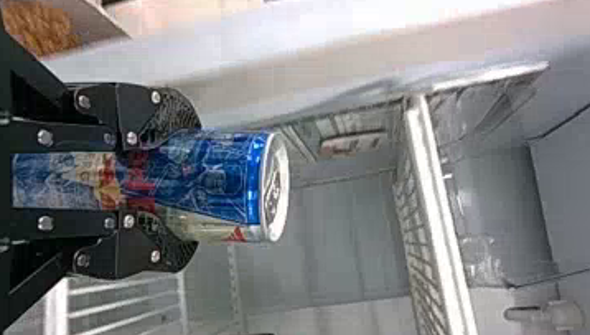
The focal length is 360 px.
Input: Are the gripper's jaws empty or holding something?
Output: Holding something
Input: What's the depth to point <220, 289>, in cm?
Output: 55.9 cm
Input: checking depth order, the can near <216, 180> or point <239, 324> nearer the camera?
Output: the can near <216, 180>
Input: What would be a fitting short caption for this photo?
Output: Gripper holding a blue and silver can
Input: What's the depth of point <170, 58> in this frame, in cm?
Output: 22.3 cm
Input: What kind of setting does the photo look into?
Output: It looks into a pale fridge-like compartment with wire racks.
